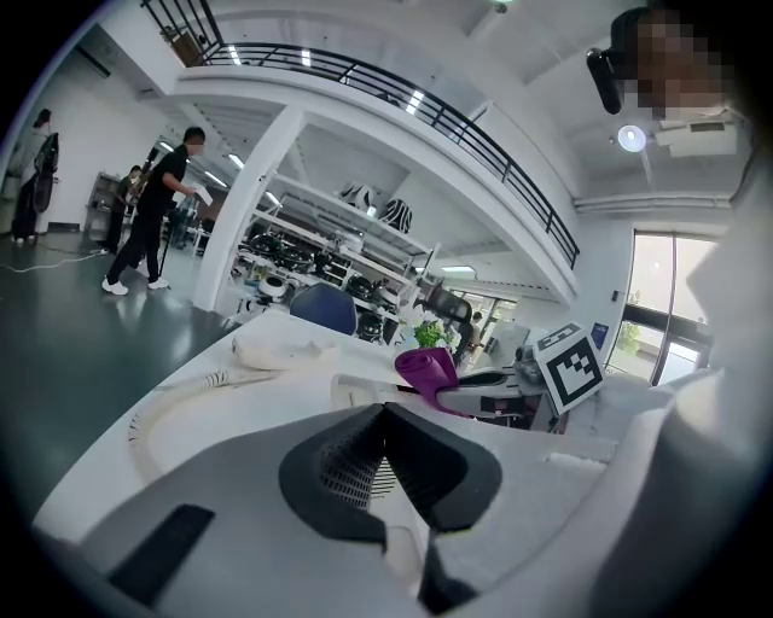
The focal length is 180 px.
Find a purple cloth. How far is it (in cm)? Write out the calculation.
Location: (428, 369)
Edges: (420, 393), (452, 361)
Size in the image = √((452 − 420)² + (393 − 361)²) = 45 px
Actual size ≈ 6.1 cm
Depth = focal length × actual size ÷ size in the image = 180 × 6.1 ÷ 45 = 24.4 cm
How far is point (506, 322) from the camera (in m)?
3.686
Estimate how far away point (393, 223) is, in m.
1.834
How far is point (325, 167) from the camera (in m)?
2.716
